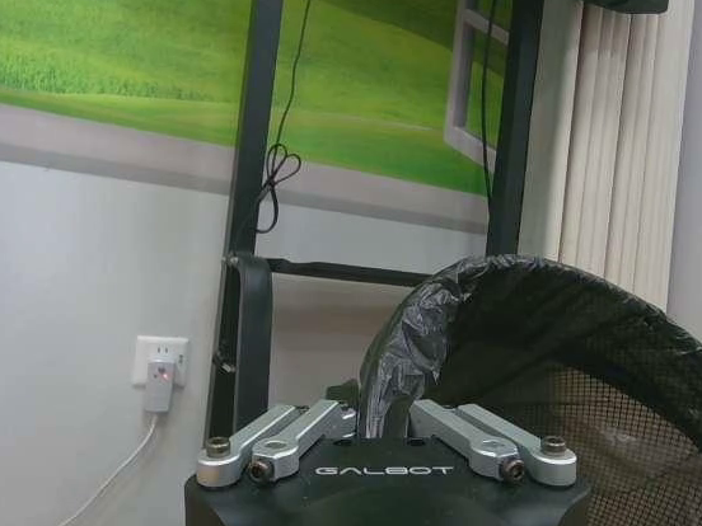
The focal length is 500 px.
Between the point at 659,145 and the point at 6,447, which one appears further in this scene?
the point at 659,145

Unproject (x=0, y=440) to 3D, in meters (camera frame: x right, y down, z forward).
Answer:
(-0.546, 0.277, 0.756)

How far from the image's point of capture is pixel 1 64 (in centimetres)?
74.9

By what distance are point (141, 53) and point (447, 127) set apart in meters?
0.603

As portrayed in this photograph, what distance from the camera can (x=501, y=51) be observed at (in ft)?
3.667

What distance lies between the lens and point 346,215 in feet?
3.223

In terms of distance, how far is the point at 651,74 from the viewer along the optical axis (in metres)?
1.103

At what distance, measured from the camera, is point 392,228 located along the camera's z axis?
1024 millimetres

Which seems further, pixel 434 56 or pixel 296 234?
pixel 434 56

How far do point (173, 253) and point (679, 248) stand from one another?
3.633ft

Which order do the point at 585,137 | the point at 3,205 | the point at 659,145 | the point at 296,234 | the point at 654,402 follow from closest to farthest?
the point at 654,402 < the point at 3,205 < the point at 296,234 < the point at 585,137 < the point at 659,145

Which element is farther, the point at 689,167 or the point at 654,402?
the point at 689,167

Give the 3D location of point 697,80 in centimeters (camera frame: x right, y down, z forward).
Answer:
(79.6, -41.9, 116.8)

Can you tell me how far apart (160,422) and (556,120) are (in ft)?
3.125

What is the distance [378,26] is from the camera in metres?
0.999

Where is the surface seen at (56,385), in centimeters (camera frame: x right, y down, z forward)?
(-47.3, 19.8, 78.6)

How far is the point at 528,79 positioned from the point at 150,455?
0.993 meters

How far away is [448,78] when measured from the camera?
1068 millimetres

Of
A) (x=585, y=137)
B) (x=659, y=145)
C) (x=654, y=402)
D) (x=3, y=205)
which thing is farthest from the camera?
(x=659, y=145)

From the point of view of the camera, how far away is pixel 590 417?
11.02 inches

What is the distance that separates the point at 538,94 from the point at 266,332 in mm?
813

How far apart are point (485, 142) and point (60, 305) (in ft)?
2.893

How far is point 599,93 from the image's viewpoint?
1.047 meters
